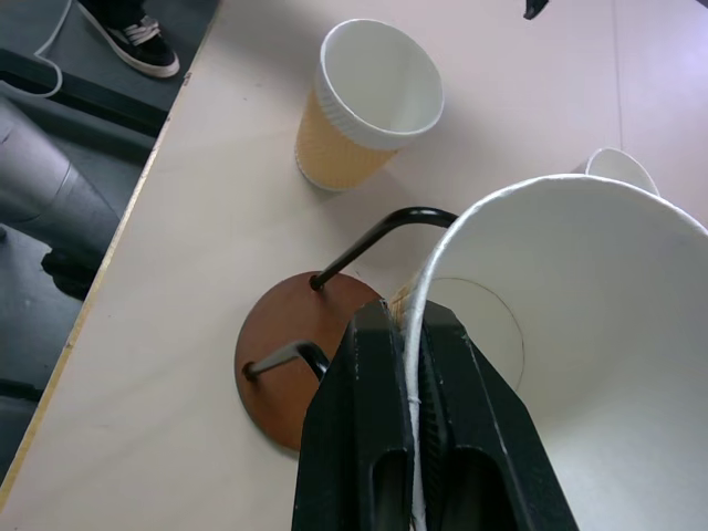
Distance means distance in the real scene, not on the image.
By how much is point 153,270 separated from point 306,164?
11.4 cm

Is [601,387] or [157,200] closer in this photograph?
[601,387]

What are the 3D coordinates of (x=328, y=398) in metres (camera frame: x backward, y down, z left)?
(-0.067, 0.020, 0.003)

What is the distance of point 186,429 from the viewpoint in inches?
9.06

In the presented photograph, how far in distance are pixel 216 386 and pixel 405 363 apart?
19.7cm

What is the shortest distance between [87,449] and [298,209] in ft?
0.58

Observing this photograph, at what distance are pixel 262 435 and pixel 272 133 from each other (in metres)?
0.19

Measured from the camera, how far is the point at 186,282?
0.822ft

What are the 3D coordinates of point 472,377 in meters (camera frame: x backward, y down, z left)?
(-0.066, 0.017, -0.019)

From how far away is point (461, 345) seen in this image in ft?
0.23

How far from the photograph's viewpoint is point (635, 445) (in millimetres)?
121

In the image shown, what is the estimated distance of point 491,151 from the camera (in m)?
0.38

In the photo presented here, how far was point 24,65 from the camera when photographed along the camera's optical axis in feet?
2.74

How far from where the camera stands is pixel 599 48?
1.640 feet

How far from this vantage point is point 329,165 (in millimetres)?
268

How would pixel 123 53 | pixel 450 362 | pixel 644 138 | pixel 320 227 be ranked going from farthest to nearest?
pixel 123 53
pixel 644 138
pixel 320 227
pixel 450 362

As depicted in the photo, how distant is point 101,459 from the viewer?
0.696 feet

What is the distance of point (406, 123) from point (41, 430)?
0.26 meters

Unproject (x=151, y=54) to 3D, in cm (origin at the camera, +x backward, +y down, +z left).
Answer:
(-104.9, -51.4, 47.8)

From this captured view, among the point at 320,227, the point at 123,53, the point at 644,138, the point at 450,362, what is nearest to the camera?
the point at 450,362

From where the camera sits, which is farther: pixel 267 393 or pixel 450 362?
pixel 267 393

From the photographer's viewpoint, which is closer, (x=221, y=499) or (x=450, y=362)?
(x=450, y=362)

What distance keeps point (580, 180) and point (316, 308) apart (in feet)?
0.64
